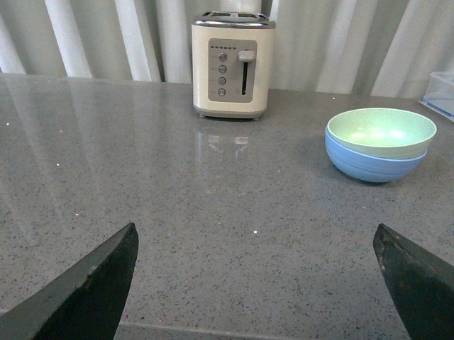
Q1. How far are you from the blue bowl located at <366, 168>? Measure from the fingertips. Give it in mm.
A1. 318 mm, roughly.

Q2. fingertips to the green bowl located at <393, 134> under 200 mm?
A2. nope

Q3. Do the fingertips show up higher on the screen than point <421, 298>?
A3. Yep.

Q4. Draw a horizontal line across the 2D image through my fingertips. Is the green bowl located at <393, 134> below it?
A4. Nope.

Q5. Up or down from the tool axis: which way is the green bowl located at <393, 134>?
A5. The gripper should go down.

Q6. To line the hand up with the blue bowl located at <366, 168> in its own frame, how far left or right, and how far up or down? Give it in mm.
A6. It's 173 mm to the right and 107 mm down in the gripper's frame.

